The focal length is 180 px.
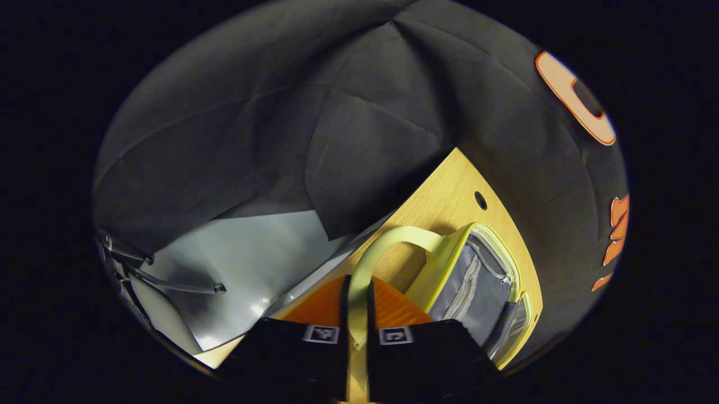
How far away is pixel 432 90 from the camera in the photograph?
386 mm

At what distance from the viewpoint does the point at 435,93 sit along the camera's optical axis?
39.2 cm

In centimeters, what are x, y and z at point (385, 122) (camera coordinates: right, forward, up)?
(7.9, 49.4, 28.6)

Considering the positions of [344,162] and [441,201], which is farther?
[344,162]

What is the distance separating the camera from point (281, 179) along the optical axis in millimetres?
613

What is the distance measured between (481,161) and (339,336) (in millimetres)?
612

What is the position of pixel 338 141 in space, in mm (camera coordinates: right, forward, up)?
(-67, 545, 232)

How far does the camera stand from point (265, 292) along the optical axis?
2.028 feet

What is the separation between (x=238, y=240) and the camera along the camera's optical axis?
0.667m

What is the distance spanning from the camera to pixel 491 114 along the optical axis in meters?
0.339

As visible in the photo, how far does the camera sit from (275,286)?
0.647 meters

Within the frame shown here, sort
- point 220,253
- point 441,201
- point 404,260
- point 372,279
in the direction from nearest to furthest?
point 372,279, point 404,260, point 441,201, point 220,253

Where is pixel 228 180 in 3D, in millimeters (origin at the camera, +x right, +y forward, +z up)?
(-421, 463, 90)

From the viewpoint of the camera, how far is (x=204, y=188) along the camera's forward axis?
41.0 cm

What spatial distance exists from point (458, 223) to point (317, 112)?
0.491 meters

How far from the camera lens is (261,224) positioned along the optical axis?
2.450 feet

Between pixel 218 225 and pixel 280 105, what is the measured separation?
675 mm

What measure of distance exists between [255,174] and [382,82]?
51.6 cm

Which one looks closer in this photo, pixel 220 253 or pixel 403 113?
pixel 403 113

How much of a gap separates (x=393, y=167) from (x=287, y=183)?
1.316ft

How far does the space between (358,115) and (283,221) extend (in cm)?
61.9

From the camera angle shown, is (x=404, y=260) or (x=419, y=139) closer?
(x=404, y=260)

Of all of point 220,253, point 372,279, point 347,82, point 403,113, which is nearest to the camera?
point 372,279
